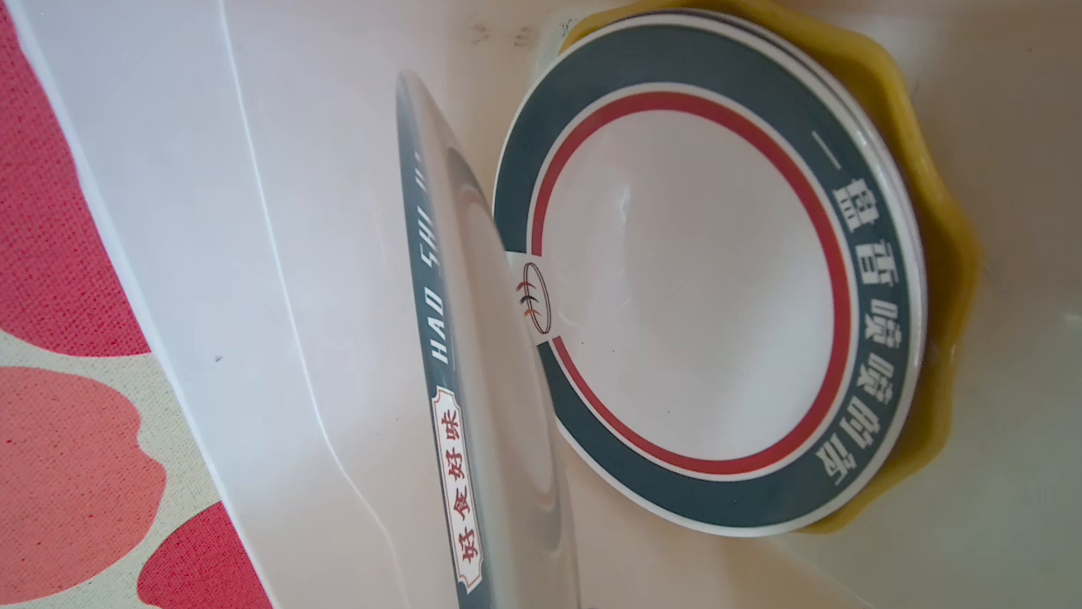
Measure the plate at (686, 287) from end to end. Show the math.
Real size ≈ 16.1 cm
Endpoints: (641, 15), (802, 525)
Size in pixels = sqrt((802 - 641)^2 + (525 - 15)^2) = 535 px
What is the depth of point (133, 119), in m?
0.144
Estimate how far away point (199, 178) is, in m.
0.161
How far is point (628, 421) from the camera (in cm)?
21.3
